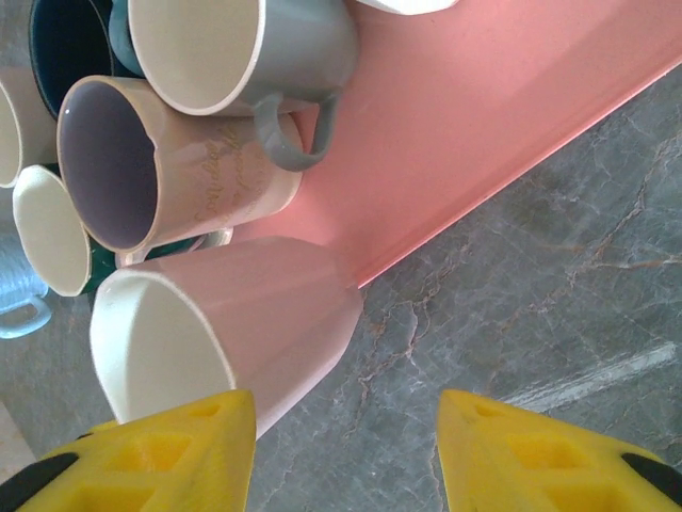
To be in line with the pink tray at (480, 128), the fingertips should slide 7.1 cm right.
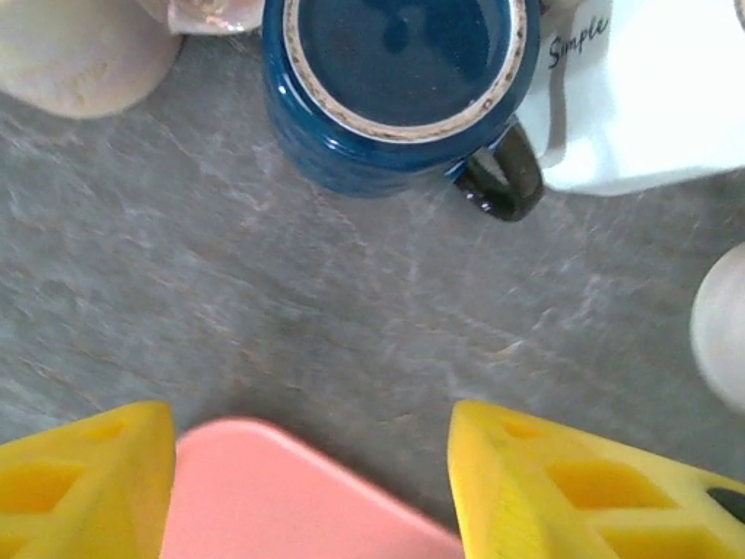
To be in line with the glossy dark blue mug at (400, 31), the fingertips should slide 2.5 cm right.
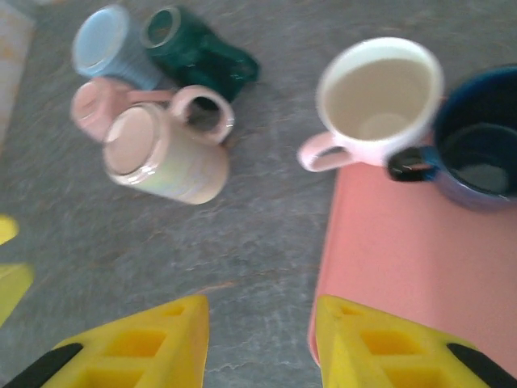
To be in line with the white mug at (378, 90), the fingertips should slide 9.5 cm right.
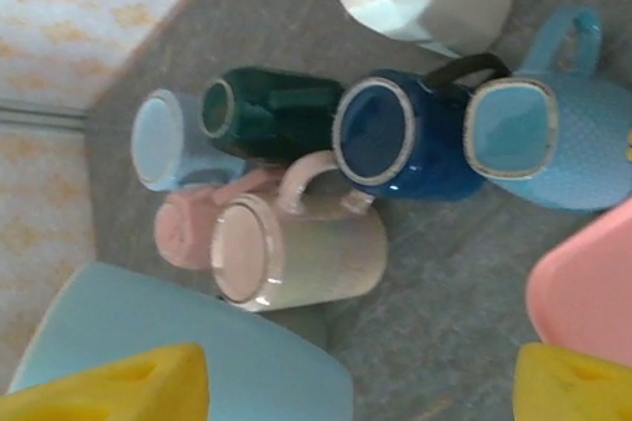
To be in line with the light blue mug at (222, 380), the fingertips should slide 4.4 cm left.
